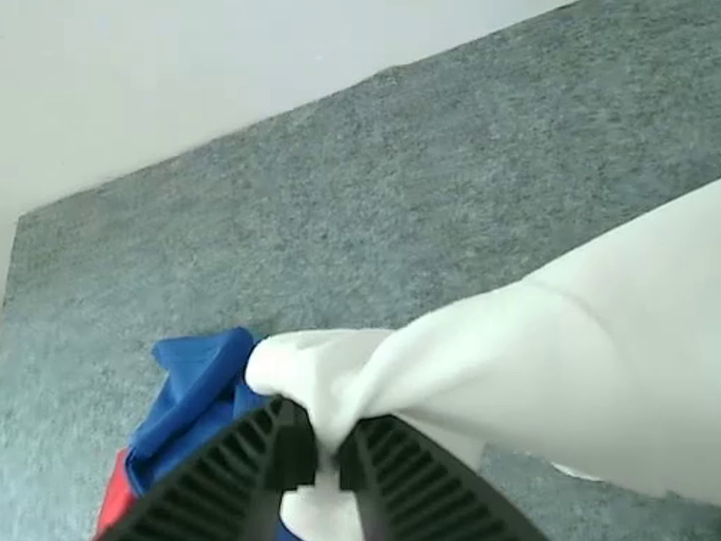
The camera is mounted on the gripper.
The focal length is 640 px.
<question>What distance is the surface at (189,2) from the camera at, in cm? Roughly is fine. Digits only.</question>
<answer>45</answer>
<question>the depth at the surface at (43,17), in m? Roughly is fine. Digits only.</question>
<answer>0.45</answer>
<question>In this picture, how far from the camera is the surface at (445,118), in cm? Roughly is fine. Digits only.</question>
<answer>46</answer>
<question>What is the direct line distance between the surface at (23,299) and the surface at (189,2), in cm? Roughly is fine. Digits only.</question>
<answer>30</answer>
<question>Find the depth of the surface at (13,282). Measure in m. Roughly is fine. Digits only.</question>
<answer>0.59</answer>
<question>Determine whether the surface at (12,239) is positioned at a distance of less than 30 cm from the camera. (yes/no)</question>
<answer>no</answer>
